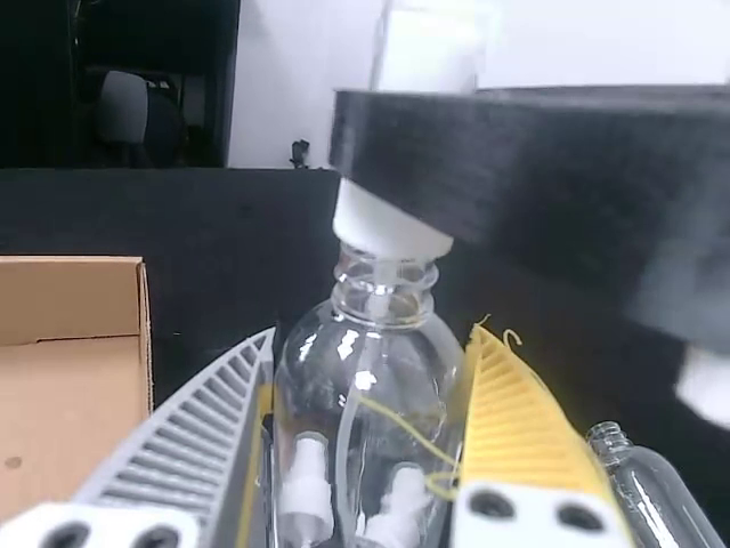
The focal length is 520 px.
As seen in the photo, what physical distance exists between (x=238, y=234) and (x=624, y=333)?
329 mm

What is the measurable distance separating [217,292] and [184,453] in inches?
11.34

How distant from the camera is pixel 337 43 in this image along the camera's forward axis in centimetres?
150.7

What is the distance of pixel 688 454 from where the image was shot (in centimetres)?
32.3

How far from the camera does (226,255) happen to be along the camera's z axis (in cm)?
40.7

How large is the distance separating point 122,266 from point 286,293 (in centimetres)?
13.0

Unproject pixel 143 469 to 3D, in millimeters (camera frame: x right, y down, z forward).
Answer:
(-33, 31, 81)

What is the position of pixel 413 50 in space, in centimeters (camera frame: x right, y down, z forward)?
(1.1, -3.8, 9.2)

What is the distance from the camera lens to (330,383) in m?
0.10

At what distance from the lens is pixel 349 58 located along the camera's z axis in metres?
1.53

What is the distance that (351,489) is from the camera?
108 mm

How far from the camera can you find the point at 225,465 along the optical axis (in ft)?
0.28

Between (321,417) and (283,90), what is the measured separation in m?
1.58

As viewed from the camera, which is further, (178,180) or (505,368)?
(178,180)

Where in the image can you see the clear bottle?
(356, 400)

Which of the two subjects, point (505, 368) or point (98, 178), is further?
point (98, 178)

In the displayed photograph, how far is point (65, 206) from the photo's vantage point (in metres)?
0.42

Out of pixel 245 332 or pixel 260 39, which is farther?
pixel 260 39
